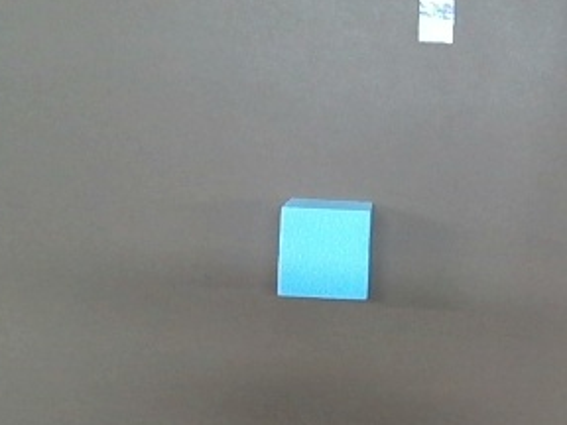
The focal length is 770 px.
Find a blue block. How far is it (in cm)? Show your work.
Position in the image: (325, 250)
Edge pixels: (322, 300), (326, 202)
Size in pixels = √((326 - 322)² + (300 - 202)²) = 98 px
True size ≈ 6.7 cm
Distance from the camera = focal length × true size / size in pixels = 770 × 6.7 / 98 = 52.6 cm
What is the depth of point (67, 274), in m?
0.571
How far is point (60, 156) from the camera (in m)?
0.552
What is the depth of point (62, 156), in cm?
55.2
